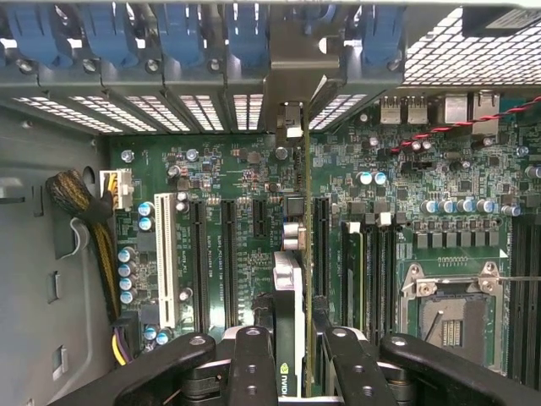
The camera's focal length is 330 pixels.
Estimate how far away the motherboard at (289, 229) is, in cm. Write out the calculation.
Actual span: about 27.7 cm
Edges: (116, 219), (512, 244)
Apparent span = sqrt((512 - 116)^2 + (244 - 219)^2) = 397 px
Distance from the camera = focal length * actual span / apparent span = 330 * 27.7 / 397 = 23.0 cm
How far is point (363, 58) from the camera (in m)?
0.11
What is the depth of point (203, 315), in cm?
22.4
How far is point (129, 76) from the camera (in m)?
0.11
